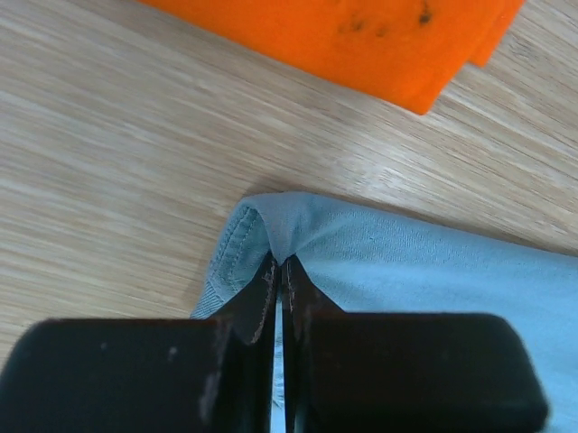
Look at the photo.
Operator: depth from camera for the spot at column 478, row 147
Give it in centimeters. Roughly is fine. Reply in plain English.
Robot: The camera sees the spot at column 478, row 147 at a depth of 14 centimeters.
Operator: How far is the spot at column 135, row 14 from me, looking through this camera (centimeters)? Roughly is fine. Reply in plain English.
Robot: The spot at column 135, row 14 lies at roughly 11 centimeters from the camera.
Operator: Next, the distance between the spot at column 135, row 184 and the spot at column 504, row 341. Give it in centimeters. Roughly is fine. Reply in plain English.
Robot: A string stretched from the spot at column 135, row 184 to the spot at column 504, row 341 would measure 13 centimeters.
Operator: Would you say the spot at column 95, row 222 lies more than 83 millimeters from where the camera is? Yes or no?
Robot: yes
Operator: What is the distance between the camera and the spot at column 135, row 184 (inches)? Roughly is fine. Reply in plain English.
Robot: The spot at column 135, row 184 is at a depth of 5 inches.
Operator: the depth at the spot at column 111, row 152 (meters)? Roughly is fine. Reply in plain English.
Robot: Measured from the camera, the spot at column 111, row 152 is 0.13 meters away.
